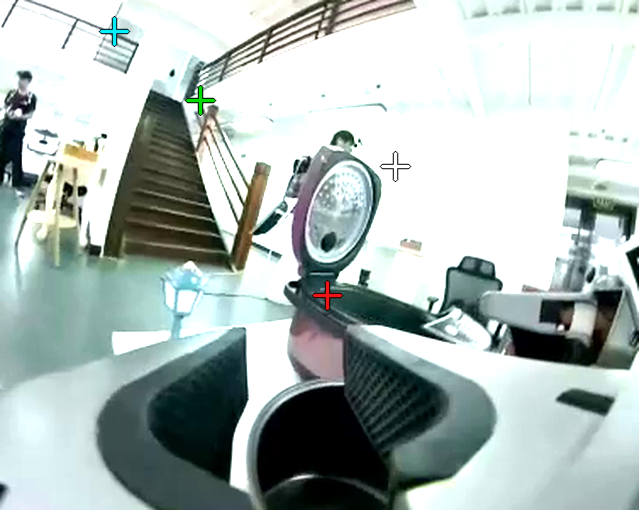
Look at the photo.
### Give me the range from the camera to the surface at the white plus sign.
3.08 meters.

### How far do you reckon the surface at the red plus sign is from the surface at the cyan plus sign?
6.49 meters.

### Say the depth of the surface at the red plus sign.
0.56 meters.

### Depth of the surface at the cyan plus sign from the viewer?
2.91 meters.

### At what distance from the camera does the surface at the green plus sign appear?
4.03 meters.

